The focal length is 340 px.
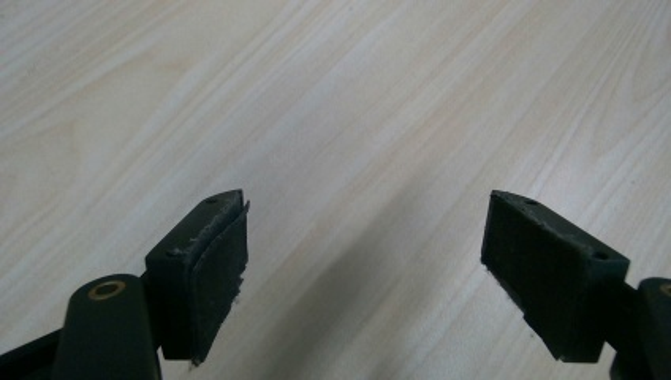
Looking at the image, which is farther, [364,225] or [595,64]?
[595,64]

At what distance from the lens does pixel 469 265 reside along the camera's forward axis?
0.141m

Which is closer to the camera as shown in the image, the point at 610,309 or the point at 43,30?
the point at 610,309

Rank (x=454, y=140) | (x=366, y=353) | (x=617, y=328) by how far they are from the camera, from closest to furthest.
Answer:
(x=617, y=328) → (x=366, y=353) → (x=454, y=140)

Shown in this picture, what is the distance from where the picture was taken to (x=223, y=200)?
8.8 cm

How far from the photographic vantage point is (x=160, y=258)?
0.065 metres

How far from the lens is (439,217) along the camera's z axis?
14.6 centimetres

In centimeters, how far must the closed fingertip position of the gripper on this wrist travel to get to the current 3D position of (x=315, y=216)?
3.5

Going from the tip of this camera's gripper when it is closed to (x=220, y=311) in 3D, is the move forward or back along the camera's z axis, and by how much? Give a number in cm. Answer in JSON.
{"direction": "back", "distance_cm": 3.6}

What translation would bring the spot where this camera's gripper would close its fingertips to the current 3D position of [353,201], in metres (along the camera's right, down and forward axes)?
(-0.002, -0.003, 0.032)

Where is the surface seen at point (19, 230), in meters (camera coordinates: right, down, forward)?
(-0.125, 0.016, 0.135)

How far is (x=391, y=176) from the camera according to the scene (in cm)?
14.9

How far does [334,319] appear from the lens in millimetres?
133

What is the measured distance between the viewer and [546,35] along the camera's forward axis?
17.2 centimetres

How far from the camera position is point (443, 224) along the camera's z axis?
0.476ft

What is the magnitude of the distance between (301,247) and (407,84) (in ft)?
0.293

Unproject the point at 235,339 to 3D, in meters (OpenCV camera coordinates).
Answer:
(-0.038, 0.057, 0.130)

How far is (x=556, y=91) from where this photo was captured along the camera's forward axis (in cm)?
16.4

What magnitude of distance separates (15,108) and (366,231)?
16.0 cm

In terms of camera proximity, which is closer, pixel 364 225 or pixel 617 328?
pixel 617 328

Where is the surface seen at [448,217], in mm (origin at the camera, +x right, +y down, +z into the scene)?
(48, 12, 146)

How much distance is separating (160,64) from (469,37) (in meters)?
0.148

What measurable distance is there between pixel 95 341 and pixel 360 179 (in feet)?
0.361

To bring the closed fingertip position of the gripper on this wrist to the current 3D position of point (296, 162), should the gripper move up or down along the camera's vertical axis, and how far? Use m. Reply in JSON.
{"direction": "up", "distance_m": 0.020}

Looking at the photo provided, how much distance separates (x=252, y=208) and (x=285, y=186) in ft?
0.054

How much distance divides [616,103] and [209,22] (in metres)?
0.200

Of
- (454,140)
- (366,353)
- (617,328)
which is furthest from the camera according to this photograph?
(454,140)
